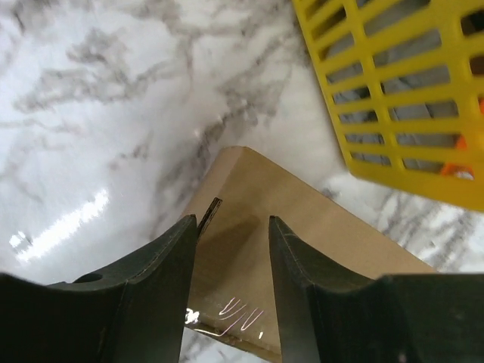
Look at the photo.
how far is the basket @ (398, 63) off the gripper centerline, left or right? Close to 81 mm to the right.
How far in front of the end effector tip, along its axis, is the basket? That'd be 54 mm.
